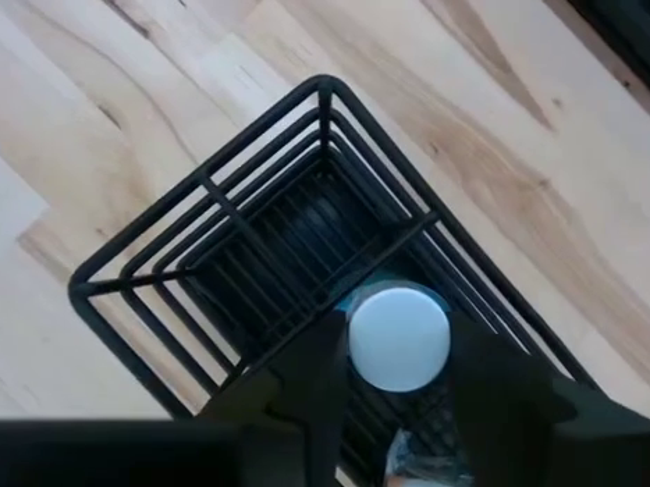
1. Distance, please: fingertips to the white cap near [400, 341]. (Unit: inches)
0.5 inches
